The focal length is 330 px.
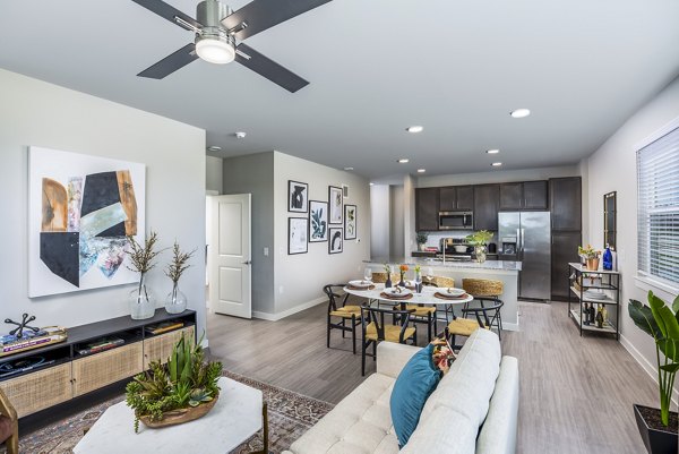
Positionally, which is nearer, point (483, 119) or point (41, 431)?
point (41, 431)

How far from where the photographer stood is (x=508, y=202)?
6836 millimetres

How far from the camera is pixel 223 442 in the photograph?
1.63 metres

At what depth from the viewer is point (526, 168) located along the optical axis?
22.1 ft

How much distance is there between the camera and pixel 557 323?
16.2 feet

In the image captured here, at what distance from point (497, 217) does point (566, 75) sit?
4.73m

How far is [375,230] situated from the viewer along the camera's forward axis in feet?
34.4

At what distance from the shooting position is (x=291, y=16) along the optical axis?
53.9 inches

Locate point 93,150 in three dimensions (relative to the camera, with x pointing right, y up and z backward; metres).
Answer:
(-2.25, 0.70, -3.00)

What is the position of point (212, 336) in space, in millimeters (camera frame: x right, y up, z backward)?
(-1721, -1484, -4438)

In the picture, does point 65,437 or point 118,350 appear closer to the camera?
point 65,437

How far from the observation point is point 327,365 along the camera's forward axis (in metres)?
3.49

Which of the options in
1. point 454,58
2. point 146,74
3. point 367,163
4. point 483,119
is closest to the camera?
point 146,74

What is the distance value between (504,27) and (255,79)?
179cm

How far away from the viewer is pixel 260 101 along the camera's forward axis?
3098 millimetres

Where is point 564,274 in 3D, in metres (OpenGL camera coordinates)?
(4.29, -0.91, -6.27)

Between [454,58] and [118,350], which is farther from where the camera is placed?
[118,350]

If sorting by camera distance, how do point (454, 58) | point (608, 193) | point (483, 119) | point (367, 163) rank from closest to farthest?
point (454, 58), point (483, 119), point (608, 193), point (367, 163)

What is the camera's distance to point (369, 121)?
3.68 m

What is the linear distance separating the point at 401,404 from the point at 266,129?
3.41m

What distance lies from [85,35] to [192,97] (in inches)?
39.1

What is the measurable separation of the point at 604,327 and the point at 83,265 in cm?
594

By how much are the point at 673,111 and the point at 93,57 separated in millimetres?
4566
